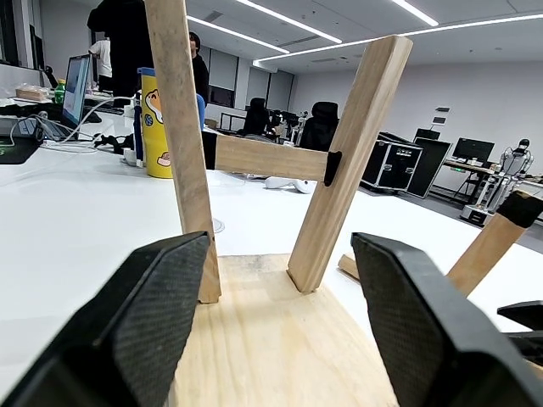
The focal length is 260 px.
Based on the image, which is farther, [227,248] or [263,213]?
[263,213]

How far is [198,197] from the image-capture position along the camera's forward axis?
16.7 centimetres

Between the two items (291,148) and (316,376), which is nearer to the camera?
(316,376)

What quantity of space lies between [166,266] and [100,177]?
1.775 feet

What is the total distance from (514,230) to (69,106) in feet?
3.710

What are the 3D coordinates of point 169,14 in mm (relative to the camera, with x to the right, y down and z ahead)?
(-57, -109, 135)

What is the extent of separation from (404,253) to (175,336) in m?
0.068

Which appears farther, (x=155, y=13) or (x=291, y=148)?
(x=291, y=148)

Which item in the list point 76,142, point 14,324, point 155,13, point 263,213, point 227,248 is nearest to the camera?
point 155,13

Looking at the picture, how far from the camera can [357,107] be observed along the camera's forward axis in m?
0.206

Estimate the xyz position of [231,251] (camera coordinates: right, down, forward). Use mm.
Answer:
(-57, 37, 320)

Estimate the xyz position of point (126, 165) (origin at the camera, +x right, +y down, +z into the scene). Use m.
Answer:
(-0.357, -0.133, 0.614)

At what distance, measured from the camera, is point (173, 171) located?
0.161 metres

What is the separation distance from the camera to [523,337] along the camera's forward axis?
0.638 ft

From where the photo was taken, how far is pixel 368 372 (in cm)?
16.2

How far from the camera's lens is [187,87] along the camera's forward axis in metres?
0.148

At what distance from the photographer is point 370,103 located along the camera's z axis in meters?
0.194

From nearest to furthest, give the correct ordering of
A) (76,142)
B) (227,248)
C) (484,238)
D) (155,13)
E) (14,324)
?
(155,13) → (14,324) → (484,238) → (227,248) → (76,142)

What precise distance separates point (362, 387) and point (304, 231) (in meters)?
0.124

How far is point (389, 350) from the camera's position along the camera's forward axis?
0.071 meters

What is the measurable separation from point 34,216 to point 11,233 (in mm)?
49

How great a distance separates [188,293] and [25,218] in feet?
1.165

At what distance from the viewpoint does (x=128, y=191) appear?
1.489 feet
